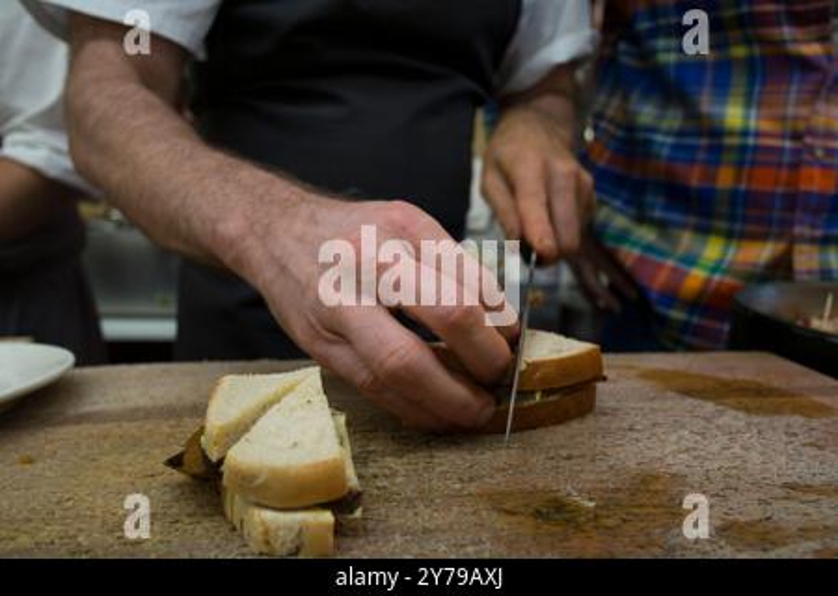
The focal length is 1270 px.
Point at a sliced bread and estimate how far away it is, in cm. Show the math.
Location: (291, 453)
Opposite edges: (252, 501), (328, 405)
Apparent size = sqrt((328 - 252)^2 + (501 - 405)^2) = 122 px
Actual size ≈ 7.0 cm
Distance from the camera = focal length * actual size / apparent size = 1270 * 7.0 / 122 = 72.9 cm
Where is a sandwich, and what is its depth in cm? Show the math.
Location: (280, 460)
Opposite edges: (246, 375), (317, 555)
Apparent size = sqrt((317 - 246)^2 + (555 - 375)^2) = 193 px
Actual size ≈ 11.1 cm
Distance from the camera = focal length * actual size / apparent size = 1270 * 11.1 / 193 = 73.0 cm
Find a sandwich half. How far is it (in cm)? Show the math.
Location: (542, 382)
Opposite edges: (446, 365), (602, 373)
Apparent size = sqrt((602 - 446)^2 + (373 - 365)^2) = 156 px
Actual size ≈ 11.0 cm
Distance from the camera = focal length * actual size / apparent size = 1270 * 11.0 / 156 = 89.6 cm
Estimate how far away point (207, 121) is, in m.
1.216
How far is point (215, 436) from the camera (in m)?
0.771
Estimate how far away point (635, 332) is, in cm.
130.6
